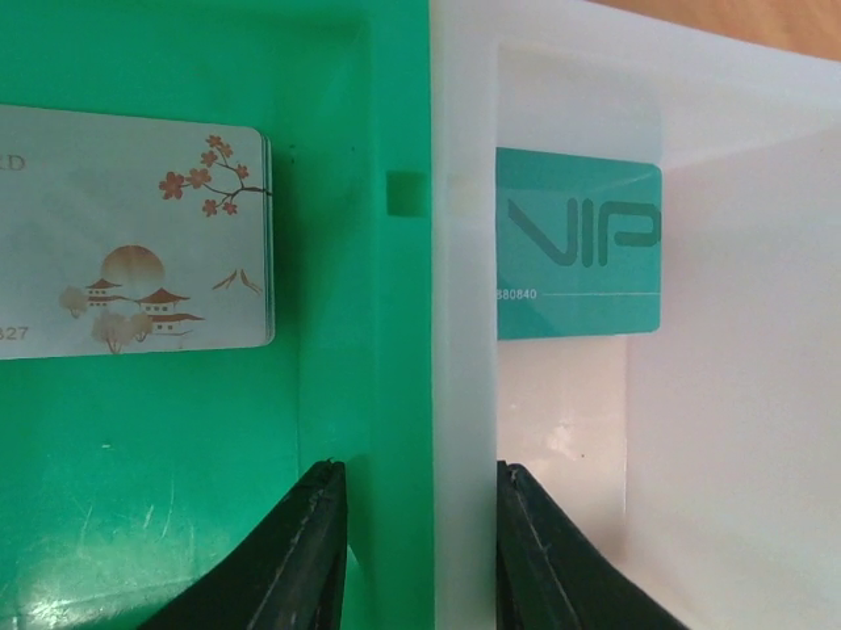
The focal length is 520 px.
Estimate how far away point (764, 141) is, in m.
0.138
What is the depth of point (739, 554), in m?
0.149
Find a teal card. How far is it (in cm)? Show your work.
Pixel: (580, 219)
Endpoints: (578, 156), (578, 335)
Apparent span = 335 - 156 = 179 px
Actual span ≈ 5.1 cm
Distance = focal length * actual span / apparent span = 520 * 5.1 / 179 = 14.8 cm
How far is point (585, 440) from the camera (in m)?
0.189
